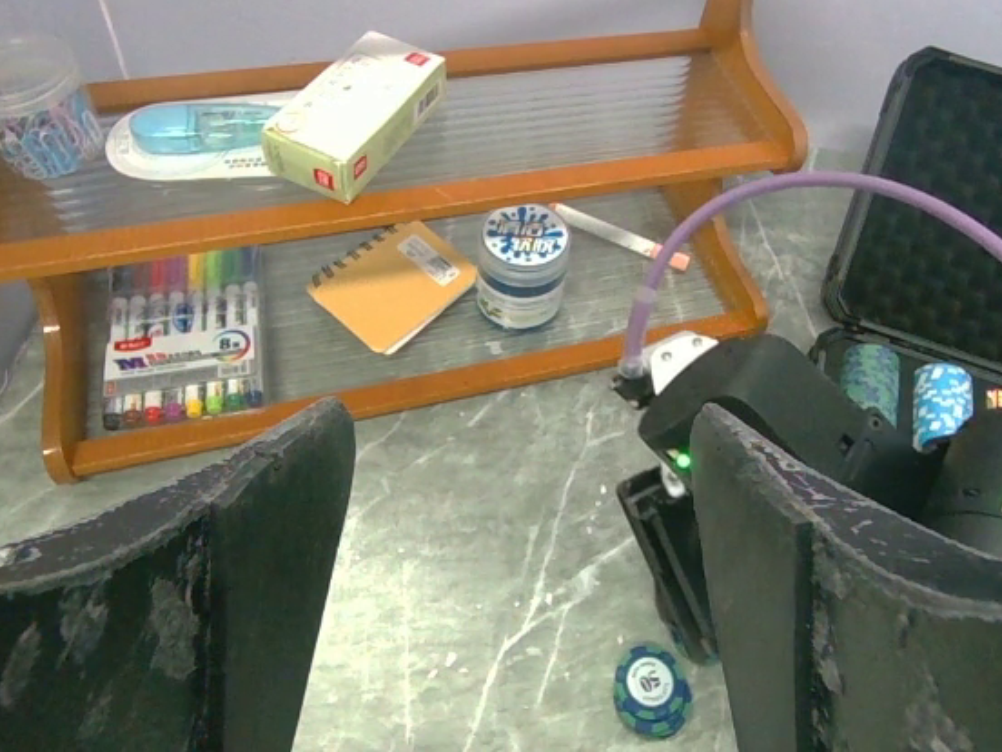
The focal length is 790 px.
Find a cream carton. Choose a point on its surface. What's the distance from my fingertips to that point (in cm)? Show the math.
Where the fingertips would meet: pixel (521, 412), depth ≈ 14.9 cm
Cream carton: pixel (338, 129), depth ≈ 42.9 cm
Ahead = object depth - fingertip depth = 42.9 - 14.9 = 28.0 cm
Right of the fingertips ≈ -11.2 cm
Down from the fingertips ≈ -12.2 cm
Total distance = √(ahead² + right² + down²) = √(28.0² + (-11.2)² + (-12.2)²) = 32.5 cm
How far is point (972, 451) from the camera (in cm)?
26.1
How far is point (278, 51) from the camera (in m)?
0.679
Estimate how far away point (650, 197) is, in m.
0.691
